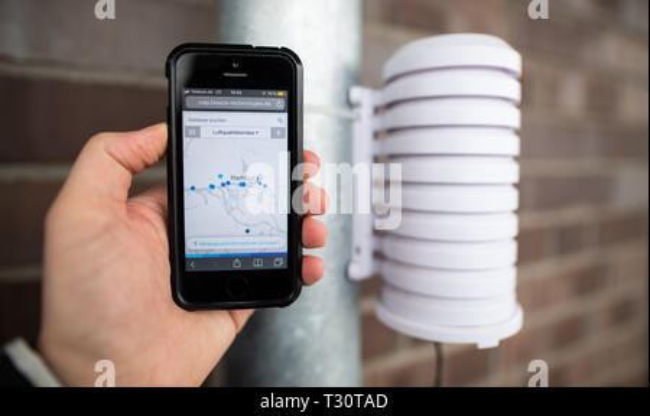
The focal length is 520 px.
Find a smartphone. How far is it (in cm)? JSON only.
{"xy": [233, 176], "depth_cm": 26.2}
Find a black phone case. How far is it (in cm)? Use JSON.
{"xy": [174, 179], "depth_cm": 25.6}
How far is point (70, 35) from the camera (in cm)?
28.9
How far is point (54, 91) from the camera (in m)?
0.29
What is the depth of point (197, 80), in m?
0.26
